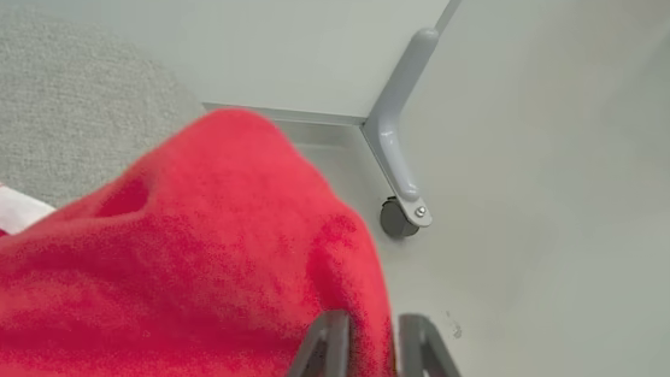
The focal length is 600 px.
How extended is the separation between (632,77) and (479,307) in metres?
1.248

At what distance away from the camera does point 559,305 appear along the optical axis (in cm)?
98.1

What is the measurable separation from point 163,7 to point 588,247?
873 mm

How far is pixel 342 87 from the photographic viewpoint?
85.0cm

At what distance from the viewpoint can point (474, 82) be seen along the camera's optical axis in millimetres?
1418

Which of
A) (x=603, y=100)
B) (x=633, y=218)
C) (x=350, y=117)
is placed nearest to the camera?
(x=350, y=117)

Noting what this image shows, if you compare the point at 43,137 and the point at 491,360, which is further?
the point at 491,360

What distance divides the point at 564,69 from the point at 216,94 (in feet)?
3.970

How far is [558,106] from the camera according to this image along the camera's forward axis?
150.9 centimetres

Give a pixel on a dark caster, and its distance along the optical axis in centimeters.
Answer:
(404,210), 90.0 centimeters

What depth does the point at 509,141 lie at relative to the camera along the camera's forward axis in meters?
1.299

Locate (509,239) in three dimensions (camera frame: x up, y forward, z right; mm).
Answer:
(-92, 1058, 314)

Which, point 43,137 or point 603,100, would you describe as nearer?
point 43,137

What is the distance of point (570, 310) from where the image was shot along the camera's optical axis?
0.982 meters

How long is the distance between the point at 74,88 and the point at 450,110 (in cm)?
105.7

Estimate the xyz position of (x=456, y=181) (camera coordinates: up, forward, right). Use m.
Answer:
(0.012, 1.123, 0.228)

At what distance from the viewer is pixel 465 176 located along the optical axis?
1147mm

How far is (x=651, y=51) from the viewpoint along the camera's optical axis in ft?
6.775
